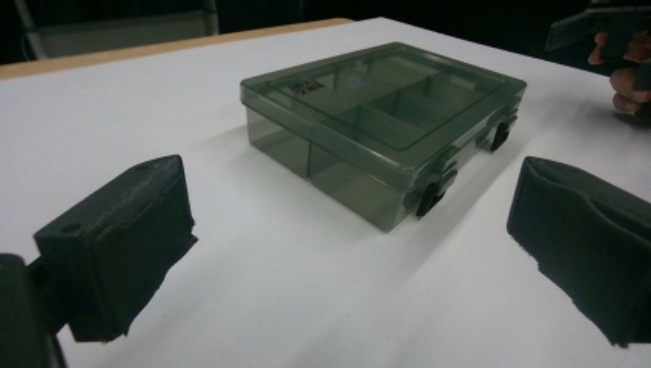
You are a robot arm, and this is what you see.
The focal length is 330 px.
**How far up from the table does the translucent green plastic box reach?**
I'd say 4.6 centimeters.

